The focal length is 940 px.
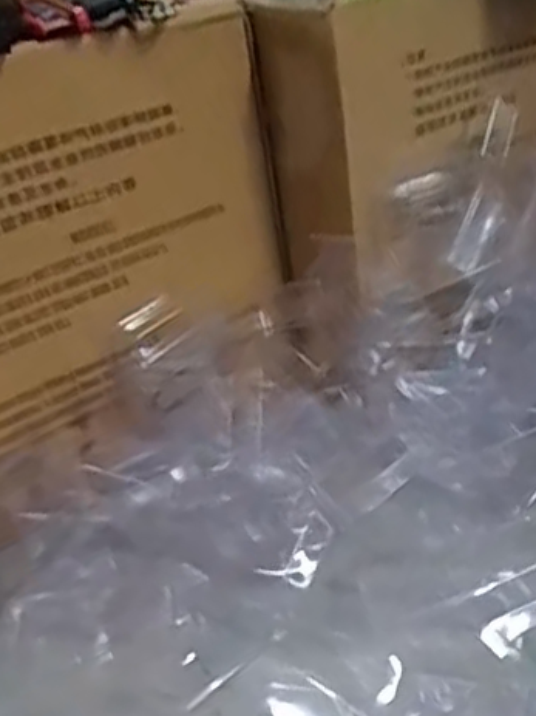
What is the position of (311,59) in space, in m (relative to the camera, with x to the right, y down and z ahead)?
(0.030, -0.189, 0.636)

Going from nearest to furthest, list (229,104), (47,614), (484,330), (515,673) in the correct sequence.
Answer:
(515,673) < (47,614) < (484,330) < (229,104)

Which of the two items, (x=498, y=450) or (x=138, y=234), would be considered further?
(x=138, y=234)

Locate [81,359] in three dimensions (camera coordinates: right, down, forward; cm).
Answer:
(-11.7, 0.3, 62.5)

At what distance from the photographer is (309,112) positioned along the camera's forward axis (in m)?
0.662

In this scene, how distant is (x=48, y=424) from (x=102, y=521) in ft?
0.240

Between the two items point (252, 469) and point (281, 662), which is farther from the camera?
point (252, 469)

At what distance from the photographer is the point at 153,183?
63.3cm

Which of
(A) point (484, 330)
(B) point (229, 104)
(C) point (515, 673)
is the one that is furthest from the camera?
(B) point (229, 104)

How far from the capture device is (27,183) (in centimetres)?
58.0

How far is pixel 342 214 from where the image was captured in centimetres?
65.5

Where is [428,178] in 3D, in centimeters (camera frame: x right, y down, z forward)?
(11.7, -12.8, 69.2)

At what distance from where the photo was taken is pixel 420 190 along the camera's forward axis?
2.264ft

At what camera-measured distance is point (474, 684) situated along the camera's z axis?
0.446m

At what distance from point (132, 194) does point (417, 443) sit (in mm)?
239

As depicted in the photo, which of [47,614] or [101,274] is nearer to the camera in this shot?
[47,614]

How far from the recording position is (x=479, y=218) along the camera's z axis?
64.8cm

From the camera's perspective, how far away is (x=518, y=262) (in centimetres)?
59.2

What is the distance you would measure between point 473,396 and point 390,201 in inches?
6.82

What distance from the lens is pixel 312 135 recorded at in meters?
0.672

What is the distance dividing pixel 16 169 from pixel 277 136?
188mm

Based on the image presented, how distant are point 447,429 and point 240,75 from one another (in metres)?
0.266

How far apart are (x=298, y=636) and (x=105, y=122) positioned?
1.068 ft
